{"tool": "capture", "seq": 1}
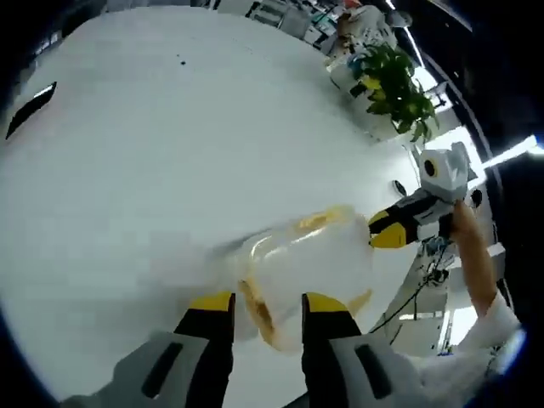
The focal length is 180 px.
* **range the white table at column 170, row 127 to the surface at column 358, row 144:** 17.5 inches.
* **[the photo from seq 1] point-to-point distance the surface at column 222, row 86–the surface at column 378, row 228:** 12.9 inches.
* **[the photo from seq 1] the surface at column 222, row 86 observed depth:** 9.0 inches.
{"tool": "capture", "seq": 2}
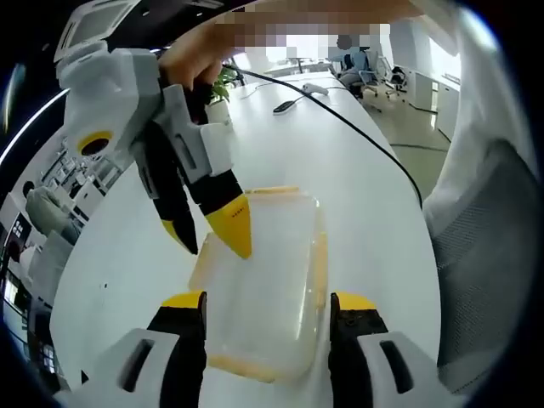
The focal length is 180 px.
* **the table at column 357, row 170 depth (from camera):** 11.0 inches.
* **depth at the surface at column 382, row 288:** 6.0 inches.
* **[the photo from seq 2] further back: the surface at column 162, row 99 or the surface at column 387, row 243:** The surface at column 387, row 243.
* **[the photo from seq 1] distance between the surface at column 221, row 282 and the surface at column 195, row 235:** 2.2 inches.
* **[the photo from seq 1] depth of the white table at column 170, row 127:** 6.8 inches.
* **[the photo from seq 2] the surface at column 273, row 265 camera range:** 8.3 inches.
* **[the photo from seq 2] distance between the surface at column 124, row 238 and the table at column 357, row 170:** 21.2 inches.
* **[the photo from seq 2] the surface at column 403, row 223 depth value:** 7.6 inches.
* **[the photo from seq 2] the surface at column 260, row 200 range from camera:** 11.5 inches.
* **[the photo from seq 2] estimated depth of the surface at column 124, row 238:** 13.3 inches.
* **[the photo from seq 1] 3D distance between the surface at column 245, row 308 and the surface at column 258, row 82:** 14.1 inches.
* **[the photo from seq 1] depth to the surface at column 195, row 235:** 6.6 inches.
